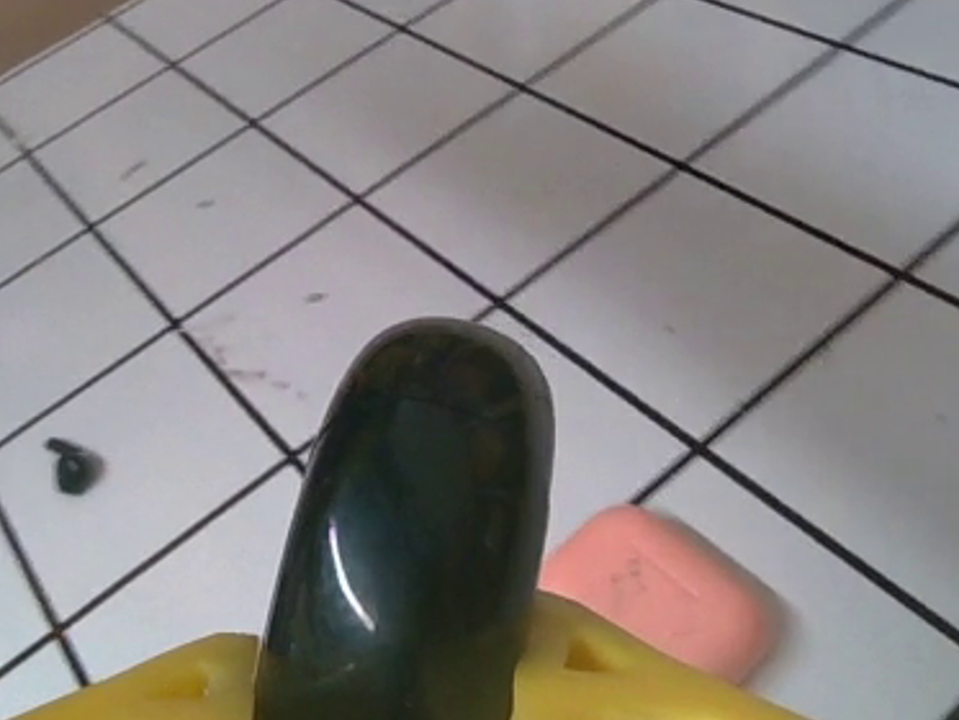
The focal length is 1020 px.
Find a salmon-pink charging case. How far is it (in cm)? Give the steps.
Position in the image: (633, 564)
Opposite edges: (574, 536), (776, 643)
Apparent size = √((776 - 574)² + (643 - 536)²) = 229 px
True size ≈ 5.9 cm
Distance = focal length · true size / apparent size = 1020 · 5.9 / 229 = 26.3 cm
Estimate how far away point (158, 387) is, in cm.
41.7
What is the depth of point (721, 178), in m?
0.409
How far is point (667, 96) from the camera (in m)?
0.455
